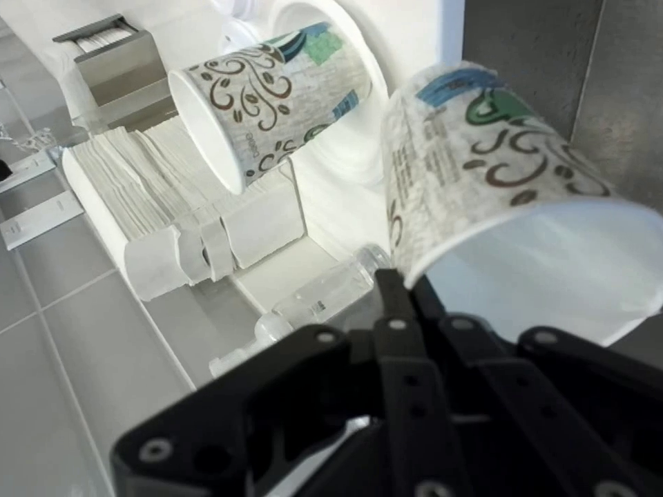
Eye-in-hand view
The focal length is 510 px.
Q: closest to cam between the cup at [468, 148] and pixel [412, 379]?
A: pixel [412, 379]
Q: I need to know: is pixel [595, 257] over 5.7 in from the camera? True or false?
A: true
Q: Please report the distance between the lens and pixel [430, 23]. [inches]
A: 11.0 in
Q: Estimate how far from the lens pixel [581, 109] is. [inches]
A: 16.5 in
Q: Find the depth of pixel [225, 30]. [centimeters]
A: 45.3 cm
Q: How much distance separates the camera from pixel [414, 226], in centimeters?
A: 16.3 cm
